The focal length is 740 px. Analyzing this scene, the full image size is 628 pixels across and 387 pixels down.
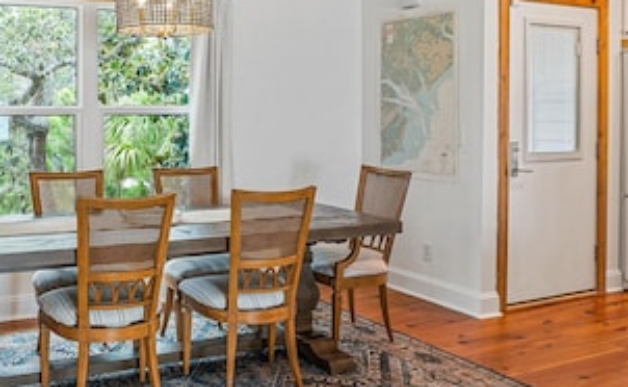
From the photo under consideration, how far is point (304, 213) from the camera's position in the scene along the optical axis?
328cm

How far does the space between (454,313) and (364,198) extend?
3.70 ft

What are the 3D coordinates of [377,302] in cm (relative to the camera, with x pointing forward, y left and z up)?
(518, -41, -74)

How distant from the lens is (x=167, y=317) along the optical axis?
4159 millimetres

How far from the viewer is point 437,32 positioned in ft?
16.7

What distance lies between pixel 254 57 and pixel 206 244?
2.38m

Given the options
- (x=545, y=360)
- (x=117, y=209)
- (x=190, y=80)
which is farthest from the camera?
(x=190, y=80)

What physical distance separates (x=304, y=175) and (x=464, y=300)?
4.80 ft

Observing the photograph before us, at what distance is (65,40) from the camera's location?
4.59m

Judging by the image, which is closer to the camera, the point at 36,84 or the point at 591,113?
the point at 36,84

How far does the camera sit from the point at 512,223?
5.05 meters

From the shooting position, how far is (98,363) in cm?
339

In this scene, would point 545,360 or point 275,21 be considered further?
point 275,21

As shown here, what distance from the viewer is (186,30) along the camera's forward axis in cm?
331

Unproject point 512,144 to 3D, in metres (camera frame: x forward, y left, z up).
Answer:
(5.01, -1.26, 0.33)

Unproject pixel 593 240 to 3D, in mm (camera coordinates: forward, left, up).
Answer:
(5502, -1918, -314)

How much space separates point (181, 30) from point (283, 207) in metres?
0.94

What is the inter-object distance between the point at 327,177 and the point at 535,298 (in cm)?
166

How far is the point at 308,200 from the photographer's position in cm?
327

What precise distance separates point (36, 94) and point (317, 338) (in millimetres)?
2339

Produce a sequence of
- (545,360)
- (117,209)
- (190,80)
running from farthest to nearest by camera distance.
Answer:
1. (190,80)
2. (545,360)
3. (117,209)

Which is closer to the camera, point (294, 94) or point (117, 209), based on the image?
point (117, 209)

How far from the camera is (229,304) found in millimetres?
3305
